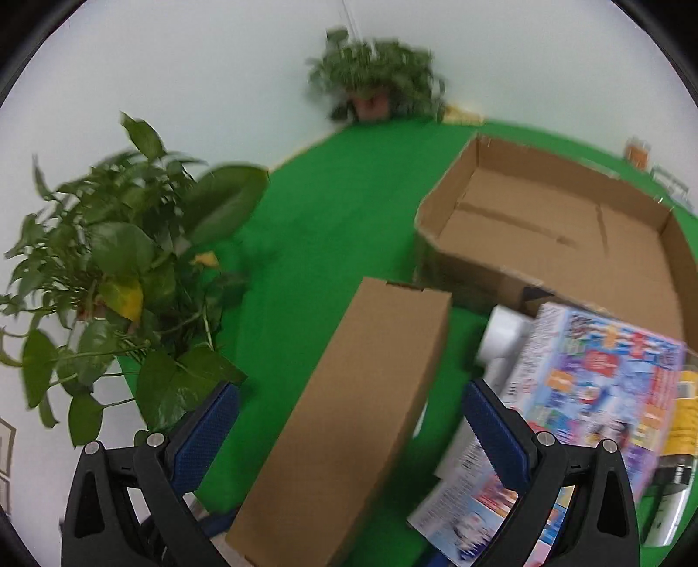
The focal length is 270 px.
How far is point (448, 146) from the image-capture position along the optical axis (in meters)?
0.673

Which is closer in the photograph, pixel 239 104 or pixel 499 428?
pixel 499 428

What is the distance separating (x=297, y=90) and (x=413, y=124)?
0.446 m

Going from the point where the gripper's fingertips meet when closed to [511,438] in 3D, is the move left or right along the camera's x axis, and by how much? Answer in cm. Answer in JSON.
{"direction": "right", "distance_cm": 4.9}

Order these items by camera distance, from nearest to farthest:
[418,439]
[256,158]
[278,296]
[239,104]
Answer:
1. [418,439]
2. [278,296]
3. [239,104]
4. [256,158]

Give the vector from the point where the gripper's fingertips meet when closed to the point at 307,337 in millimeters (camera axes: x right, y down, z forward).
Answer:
(-67, 17, 267)

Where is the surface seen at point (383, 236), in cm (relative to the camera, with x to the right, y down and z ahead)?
(6.0, -12.2, 48.9)

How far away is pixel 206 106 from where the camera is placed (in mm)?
484

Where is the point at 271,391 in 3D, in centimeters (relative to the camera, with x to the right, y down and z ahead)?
(-11.4, 12.7, 35.4)

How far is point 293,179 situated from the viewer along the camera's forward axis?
72.7 cm

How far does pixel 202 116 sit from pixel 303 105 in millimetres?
371

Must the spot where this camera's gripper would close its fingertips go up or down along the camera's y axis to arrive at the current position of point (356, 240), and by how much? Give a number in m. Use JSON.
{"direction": "up", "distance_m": 0.152}

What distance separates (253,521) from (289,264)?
0.431m

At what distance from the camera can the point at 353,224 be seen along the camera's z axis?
53.1 centimetres

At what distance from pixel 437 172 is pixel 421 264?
396mm

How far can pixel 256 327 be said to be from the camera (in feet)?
1.412

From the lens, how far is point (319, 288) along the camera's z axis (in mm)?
450

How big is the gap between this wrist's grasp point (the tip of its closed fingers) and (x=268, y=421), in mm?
261

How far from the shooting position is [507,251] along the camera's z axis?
0.327 meters

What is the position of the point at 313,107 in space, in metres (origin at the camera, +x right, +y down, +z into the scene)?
(-0.133, -0.683, 0.758)

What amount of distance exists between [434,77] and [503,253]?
846 mm

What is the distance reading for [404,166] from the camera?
2.081 feet

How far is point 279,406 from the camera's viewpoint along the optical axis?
337 millimetres

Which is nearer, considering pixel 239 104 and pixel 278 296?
pixel 278 296

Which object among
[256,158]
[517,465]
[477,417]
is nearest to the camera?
[517,465]

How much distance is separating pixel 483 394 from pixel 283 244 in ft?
1.704

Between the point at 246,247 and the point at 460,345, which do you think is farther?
the point at 246,247
